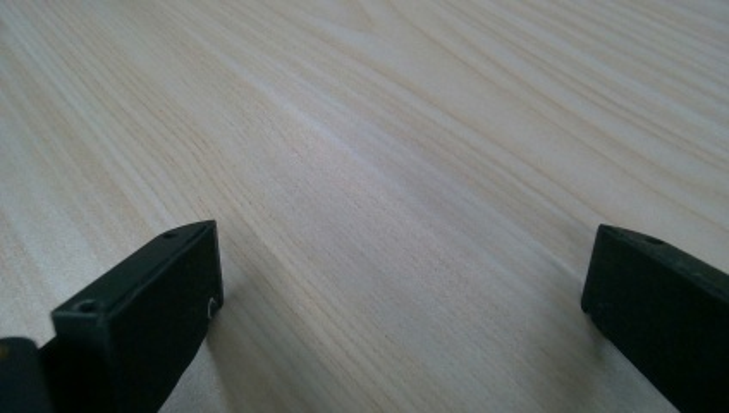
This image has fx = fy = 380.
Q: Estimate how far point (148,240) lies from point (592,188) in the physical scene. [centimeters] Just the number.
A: 13.0
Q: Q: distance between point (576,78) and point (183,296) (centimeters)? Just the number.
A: 14.1
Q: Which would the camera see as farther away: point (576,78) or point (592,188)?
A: point (576,78)
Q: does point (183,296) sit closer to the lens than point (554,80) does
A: yes
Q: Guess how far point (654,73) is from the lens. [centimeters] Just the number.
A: 13.3
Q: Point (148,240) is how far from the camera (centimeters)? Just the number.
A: 10.4
